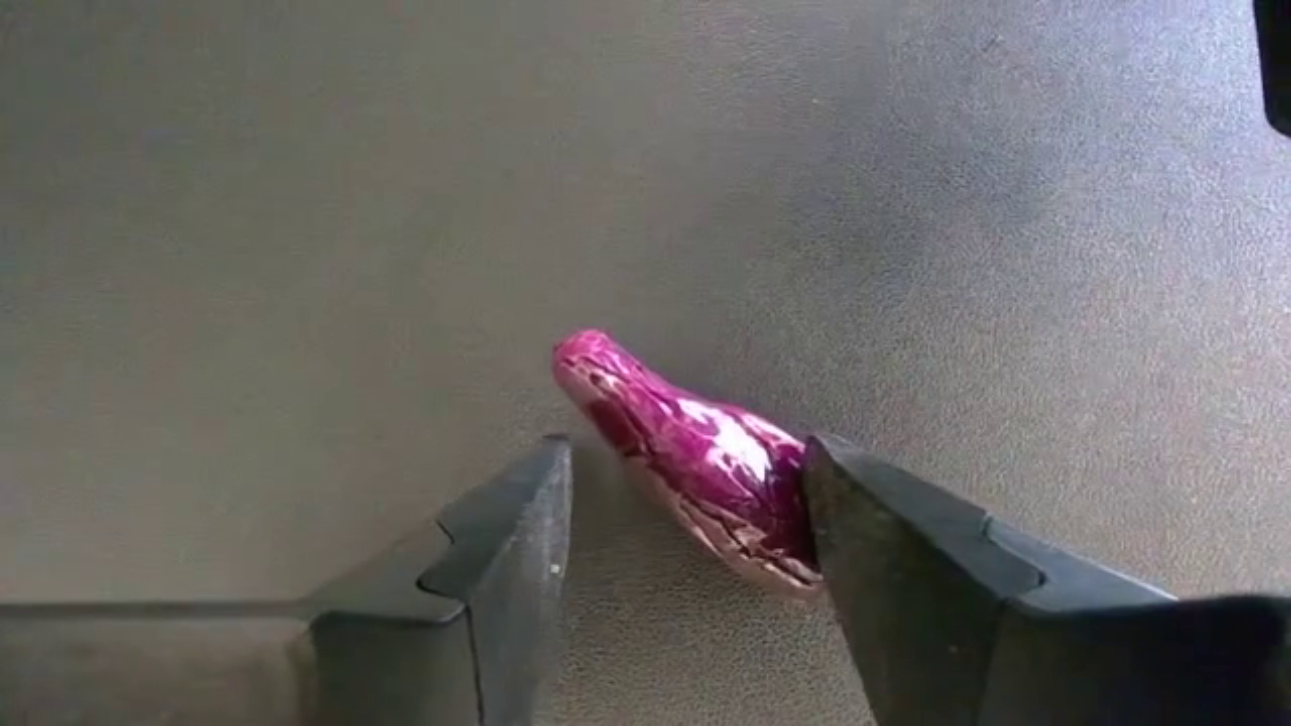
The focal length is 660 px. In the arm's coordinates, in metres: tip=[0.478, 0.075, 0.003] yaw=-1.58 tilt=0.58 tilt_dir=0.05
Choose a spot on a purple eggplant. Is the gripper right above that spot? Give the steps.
Purple eggplant: at (715, 456)
Where the gripper would land: (705, 471)
Error right in the image ≈ 0.001 m
Error up in the image ≈ 0.002 m
Image right, in the arm's axes = (cos(yaw), sin(yaw)) = (cos(-1.58), sin(-1.58)) = (-0.009, -1.000)
Image up, in the arm's axes = (-sin(yaw), cos(yaw)) = (1.000, -0.009)
Move = error right × image right + error up × image up = 0.001 × (-0.009, -1.000) + 0.002 × (1.000, -0.009) = (0.002, -0.001) m
New position = tip + move = (0.478, 0.075) + (0.002, -0.001) = (0.480, 0.074) m
Distance to move = √(0.002² + (-0.001)²) = 0.002 m
Lined up (within 0.02 m)? 0.002 < 0.02, so yes
